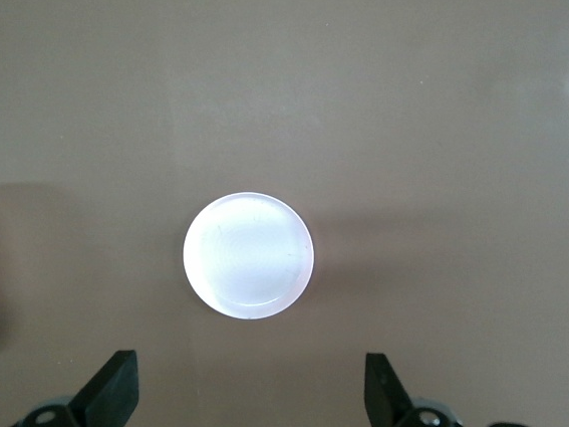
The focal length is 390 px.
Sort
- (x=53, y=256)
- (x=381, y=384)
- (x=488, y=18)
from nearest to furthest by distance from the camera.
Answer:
(x=381, y=384) → (x=488, y=18) → (x=53, y=256)

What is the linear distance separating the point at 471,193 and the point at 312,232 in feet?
0.769

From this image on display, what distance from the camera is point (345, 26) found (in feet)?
1.730

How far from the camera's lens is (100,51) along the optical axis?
1.742ft

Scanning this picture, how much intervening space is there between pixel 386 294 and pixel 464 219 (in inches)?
6.17

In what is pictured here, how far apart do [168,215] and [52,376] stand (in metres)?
0.320

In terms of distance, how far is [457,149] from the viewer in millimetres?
550

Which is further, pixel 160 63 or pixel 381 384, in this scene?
pixel 160 63

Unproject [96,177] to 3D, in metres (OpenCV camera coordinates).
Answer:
(-0.269, -0.052, 0.554)

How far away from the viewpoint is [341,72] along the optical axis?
21.08 inches

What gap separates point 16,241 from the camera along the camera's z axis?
56.6 centimetres

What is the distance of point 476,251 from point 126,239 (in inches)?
20.22

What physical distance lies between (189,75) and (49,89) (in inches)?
7.75

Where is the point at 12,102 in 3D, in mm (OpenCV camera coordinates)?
(-382, -155, 540)

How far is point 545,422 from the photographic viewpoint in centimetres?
60.7

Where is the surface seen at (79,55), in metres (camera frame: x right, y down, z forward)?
(-0.282, -0.217, 0.532)

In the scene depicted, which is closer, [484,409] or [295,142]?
[295,142]

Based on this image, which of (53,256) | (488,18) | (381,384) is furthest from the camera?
(53,256)

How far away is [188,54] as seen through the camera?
1.745ft

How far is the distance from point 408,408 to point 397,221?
47.0 cm

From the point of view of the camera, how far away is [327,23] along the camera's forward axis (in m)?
0.527

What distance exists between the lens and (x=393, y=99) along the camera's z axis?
0.541m
